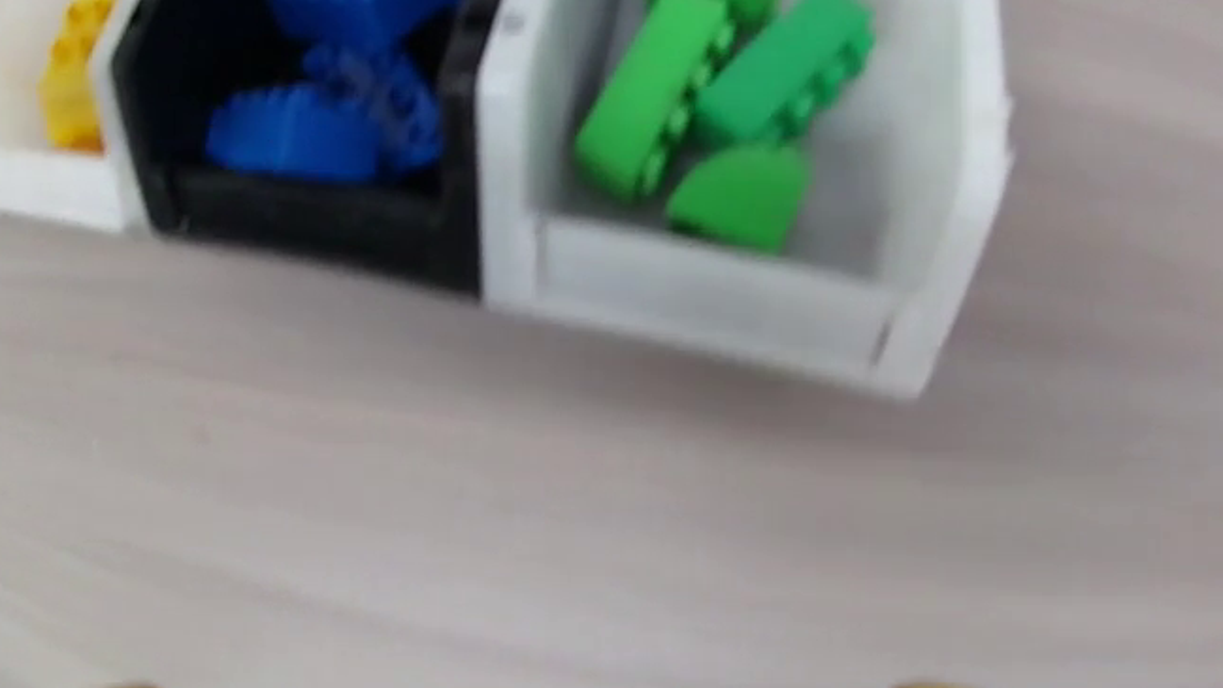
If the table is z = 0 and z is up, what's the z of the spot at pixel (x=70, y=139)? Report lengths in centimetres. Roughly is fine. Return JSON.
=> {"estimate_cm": 4}
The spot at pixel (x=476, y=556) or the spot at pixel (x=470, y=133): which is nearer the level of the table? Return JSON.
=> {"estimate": "spot at pixel (x=476, y=556)"}
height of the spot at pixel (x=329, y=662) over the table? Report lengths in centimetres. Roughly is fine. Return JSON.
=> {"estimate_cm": 0}
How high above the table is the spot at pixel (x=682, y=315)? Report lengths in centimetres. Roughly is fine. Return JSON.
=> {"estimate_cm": 4}
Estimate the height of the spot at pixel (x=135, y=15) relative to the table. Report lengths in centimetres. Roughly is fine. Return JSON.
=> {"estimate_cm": 8}
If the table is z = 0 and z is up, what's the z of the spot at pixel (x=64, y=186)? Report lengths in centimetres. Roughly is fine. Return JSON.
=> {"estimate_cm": 4}
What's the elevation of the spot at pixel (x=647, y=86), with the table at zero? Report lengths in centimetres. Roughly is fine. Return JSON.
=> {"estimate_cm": 4}
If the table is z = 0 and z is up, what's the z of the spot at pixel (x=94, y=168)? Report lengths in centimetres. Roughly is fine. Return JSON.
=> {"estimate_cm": 4}
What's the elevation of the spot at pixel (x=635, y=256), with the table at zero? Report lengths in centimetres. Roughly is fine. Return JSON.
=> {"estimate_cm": 4}
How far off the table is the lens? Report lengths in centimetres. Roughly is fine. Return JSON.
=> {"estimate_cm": 23}
